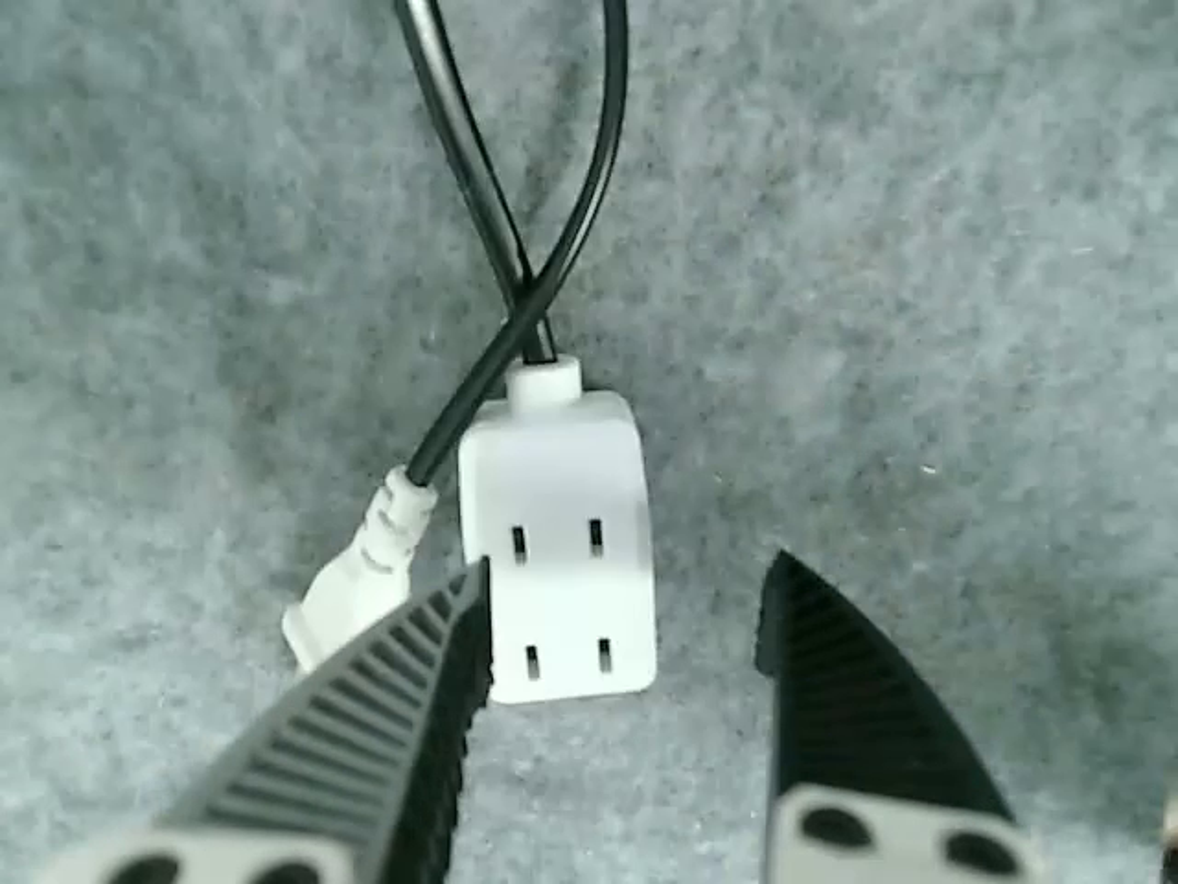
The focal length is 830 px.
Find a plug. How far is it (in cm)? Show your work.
Position in the image: (554, 505)
Opposite edges: (542, 365), (570, 697)
Apparent size = √((570 − 542)² + (697 − 365)²) = 333 px
Real size ≈ 5.8 cm
Depth = focal length × real size ÷ apparent size = 830 × 5.8 ÷ 333 = 14.5 cm
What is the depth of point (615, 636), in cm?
14.2
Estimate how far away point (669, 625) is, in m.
0.17
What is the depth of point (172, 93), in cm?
12.7
